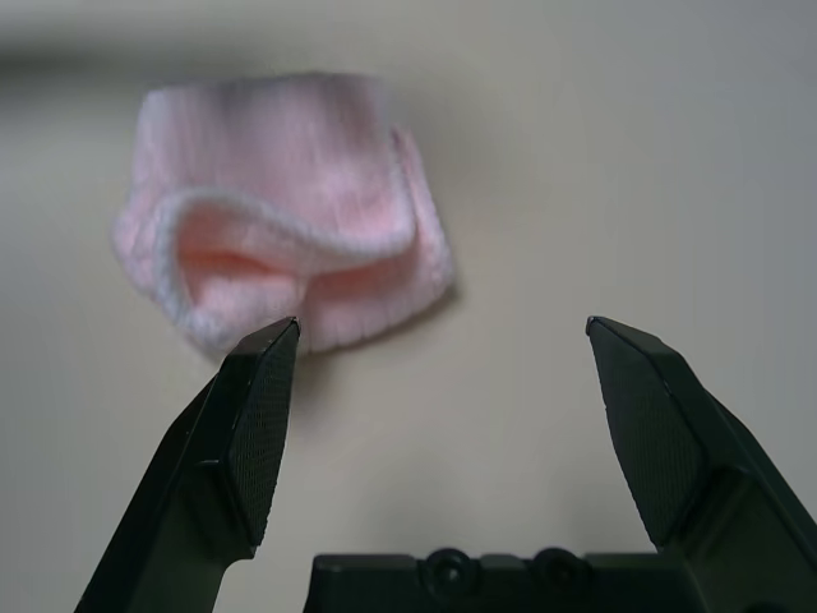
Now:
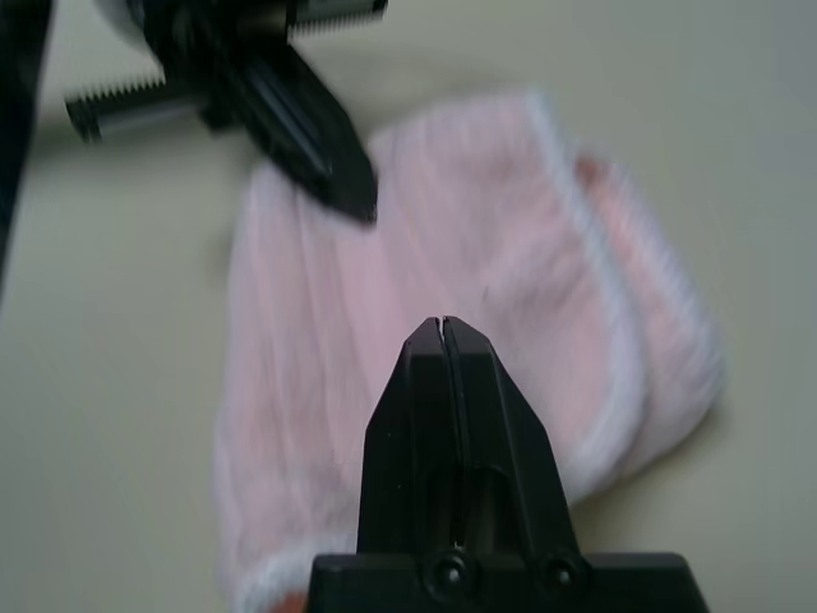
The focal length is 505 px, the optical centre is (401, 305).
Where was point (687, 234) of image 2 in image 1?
[472, 190]
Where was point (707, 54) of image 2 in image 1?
[506, 64]
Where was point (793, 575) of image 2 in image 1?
[494, 382]
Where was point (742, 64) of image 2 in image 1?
[525, 75]
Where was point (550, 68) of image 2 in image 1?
[401, 57]
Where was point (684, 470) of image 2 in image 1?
[448, 331]
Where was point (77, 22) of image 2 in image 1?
out of view
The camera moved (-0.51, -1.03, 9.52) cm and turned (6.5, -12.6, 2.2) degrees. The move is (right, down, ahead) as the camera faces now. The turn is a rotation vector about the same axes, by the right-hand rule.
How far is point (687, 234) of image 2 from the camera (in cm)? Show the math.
In image 1: (472, 190)
Lens distortion: small
With the camera's turn undone = (472, 190) rotated by (-6.5, 12.6, -2.2) degrees = (585, 240)
Disparity in x = 585 - 687 = -102 px
Pixels from centre = 585 - 401 = 184 px
Depth = (focal length × move right - pixels from centre × move ahead) / disparity = (505 × (-0.51) - 184 × 9.52) / (-102) = (-257.55 - 1751.68) / (-102) = -2009.23 / (-102) = 19.7 cm
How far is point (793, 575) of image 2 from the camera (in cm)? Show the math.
In image 1: (494, 382)
Lens distortion: small
With the camera's turn undone = (494, 382) rotated by (-6.5, 12.6, -2.2) degrees = (624, 444)
Disparity in x = 624 - 793 = -169 px
Pixels from centre = 624 - 401 = 223 px
Depth = (focal length × move right - pixels from centre × move ahead) / disparity = (505 × (-0.51) - 223 × 9.52) / (-169) = (-257.55 - 2122.96) / (-169) = -2380.51 / (-169) = 14.1 cm
